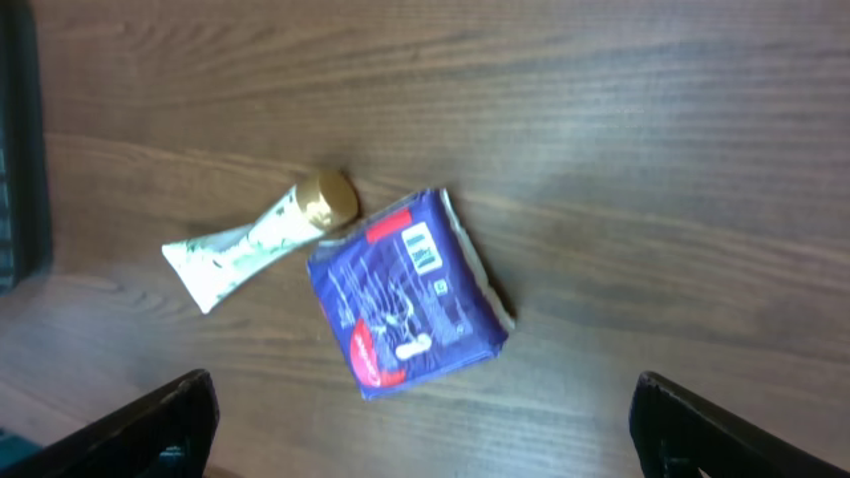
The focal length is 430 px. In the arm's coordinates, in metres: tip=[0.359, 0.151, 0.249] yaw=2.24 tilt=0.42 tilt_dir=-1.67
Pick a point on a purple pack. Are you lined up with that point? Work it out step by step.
Purple pack: pixel (420, 320)
Spot straight below the gripper: (523, 237)
Gap right in the picture ≈ -0.065 m
Gap up in the picture ≈ -0.057 m
Picture right, in the arm's axes = (cos(yaw), sin(yaw)) = (cos(2.24), sin(2.24)) = (-0.620, 0.784)
Picture up, in the arm's axes = (-sin(yaw), cos(yaw)) = (-0.784, -0.620)
Move = gap right × picture right + gap up × picture up = -0.065 × (-0.620, 0.784) + (-0.057) × (-0.784, -0.620) = (0.085, -0.016) m
New position = tip + move = (0.359, 0.151) + (0.085, -0.016) = (0.444, 0.135) m
Distance to move = √(0.085² + (-0.016)²) = 0.086 m
Lined up (within 0.02 m)? 0.086 ≥ 0.02, so no
